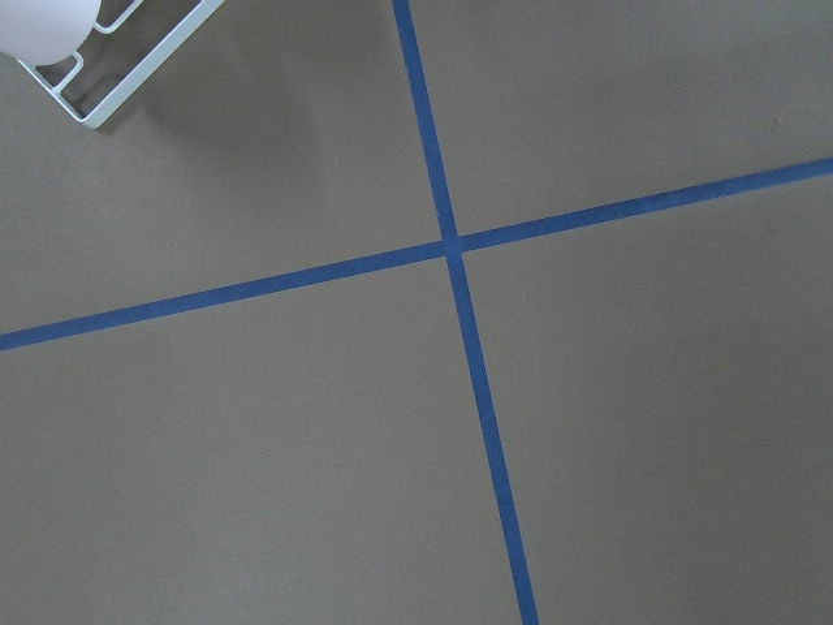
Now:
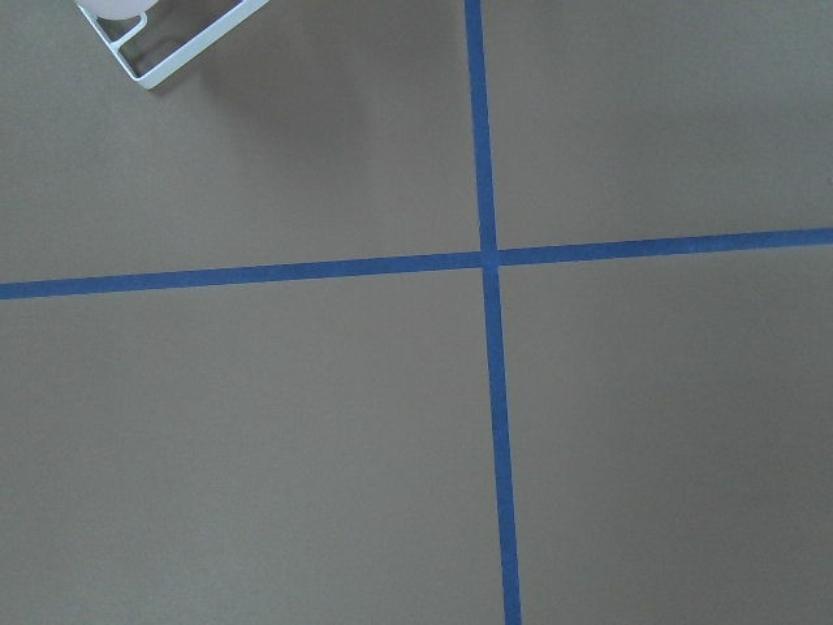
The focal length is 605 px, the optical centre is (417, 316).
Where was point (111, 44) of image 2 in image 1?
[52, 90]
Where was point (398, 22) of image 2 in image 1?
[330, 28]
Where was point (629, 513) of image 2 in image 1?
[626, 478]
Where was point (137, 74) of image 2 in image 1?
[81, 115]
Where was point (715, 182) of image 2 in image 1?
[663, 140]
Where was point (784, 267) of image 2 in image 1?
[743, 213]
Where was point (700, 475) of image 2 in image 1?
[691, 431]
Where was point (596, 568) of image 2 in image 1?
[602, 537]
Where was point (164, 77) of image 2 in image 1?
[109, 113]
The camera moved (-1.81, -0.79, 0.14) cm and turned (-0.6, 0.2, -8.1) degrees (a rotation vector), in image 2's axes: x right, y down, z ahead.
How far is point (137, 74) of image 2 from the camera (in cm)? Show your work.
Same point in image 1: (81, 115)
Lens distortion: small
Corrected for the turn = (81, 115) rotated by (0.6, -0.2, 8.1) degrees = (109, 62)
Parallax in x = 109 - 137 = -28 px
Pixels from centre = 109 - 417 = -308 px
Depth = (focal length * move right - pixels from centre * move ahead) / parallax = (605 * (-1.81) - (-308) * 0.14) / (-28) = (-1095.05 - (-43.12)) / (-28) = -1051.93 / (-28) = 37.6 cm
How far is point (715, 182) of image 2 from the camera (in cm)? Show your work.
Same point in image 1: (663, 140)
Lens distortion: small
Corrected for the turn = (663, 140) rotated by (0.6, -0.2, 8.1) degrees = (684, 170)
Parallax in x = 684 - 715 = -31 px
Pixels from centre = 684 - 417 = 267 px
Depth = (focal length * move right - pixels from centre * move ahead) / parallax = (605 * (-1.81) - 267 * 0.14) / (-31) = (-1095.05 - 37.38) / (-31) = -1132.43 / (-31) = 36.5 cm
